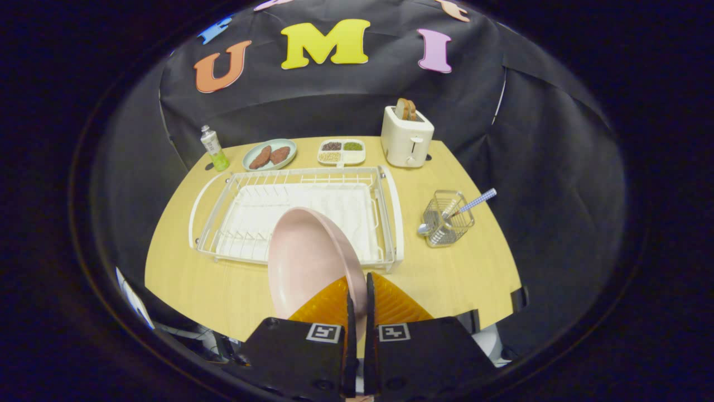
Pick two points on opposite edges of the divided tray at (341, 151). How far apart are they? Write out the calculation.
Actual span ≈ 17.2 cm
Opposite edges: (317, 154), (366, 151)
Span in pixels = sqrt((366 - 317)^2 + (154 - 151)^2) = 49 px
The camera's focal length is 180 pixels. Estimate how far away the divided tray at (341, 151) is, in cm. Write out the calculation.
Distance from the camera = focal length * actual span / span in pixels = 180 * 17.2 / 49 = 63.2 cm
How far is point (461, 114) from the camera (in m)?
0.681
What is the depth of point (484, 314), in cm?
23.8
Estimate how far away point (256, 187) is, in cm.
46.2
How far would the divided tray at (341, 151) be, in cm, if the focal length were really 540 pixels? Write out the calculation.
Distance from the camera = focal length * actual span / span in pixels = 540 * 17.2 / 49 = 189.6 cm
